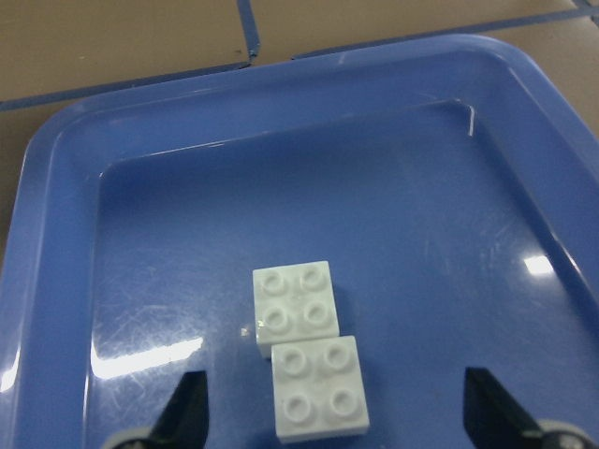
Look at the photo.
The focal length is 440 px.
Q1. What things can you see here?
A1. There are two white studded blocks, a blue tray, dark gripper tips and a brown surface with dark lines.

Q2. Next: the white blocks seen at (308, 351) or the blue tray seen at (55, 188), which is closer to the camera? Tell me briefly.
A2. Looks like the white blocks.

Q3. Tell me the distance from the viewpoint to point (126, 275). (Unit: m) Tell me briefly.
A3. 0.207 m, roughly.

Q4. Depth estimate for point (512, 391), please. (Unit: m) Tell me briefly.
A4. 0.170 m.

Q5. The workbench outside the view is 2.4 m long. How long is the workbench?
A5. The workbench is 2.4 m long.

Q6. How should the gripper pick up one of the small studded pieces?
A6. Close the jaws gently on two opposite sides of one piece, taking care not to knock the piece next to it.

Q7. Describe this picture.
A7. Two small white toy bricks sit next to each other in a shiny blue tray on a brown surface, with dark gripper tips showing at the bottom edge.

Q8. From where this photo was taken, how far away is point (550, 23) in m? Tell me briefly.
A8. Looks like 0.302 m.

